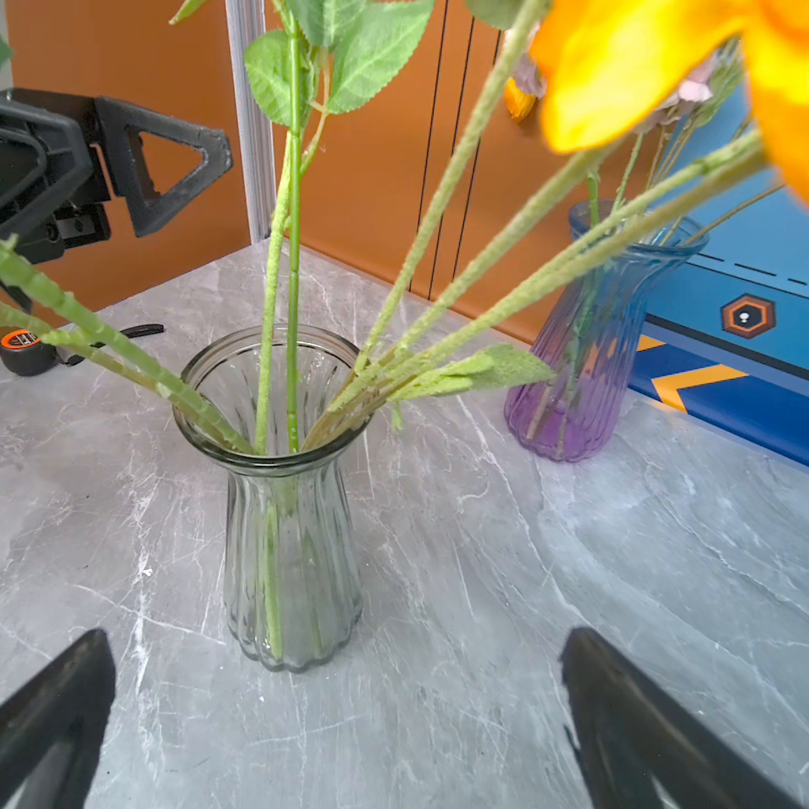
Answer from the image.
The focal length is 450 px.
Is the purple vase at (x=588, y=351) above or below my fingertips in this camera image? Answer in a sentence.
In the camera image, the purple vase at (x=588, y=351) is above the fingertips.
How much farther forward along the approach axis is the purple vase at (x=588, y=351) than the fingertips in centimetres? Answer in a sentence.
The forward distance from the fingertips along the approach axis to the purple vase at (x=588, y=351) is 31.9 centimeters.
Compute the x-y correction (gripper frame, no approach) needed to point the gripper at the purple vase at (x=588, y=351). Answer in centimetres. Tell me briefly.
Go 23.2 centimeters right and 6.8 centimeters down.
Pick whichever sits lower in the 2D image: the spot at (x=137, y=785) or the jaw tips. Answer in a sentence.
In the 2D image, the spot at (x=137, y=785) appears lower than the jaw tips.
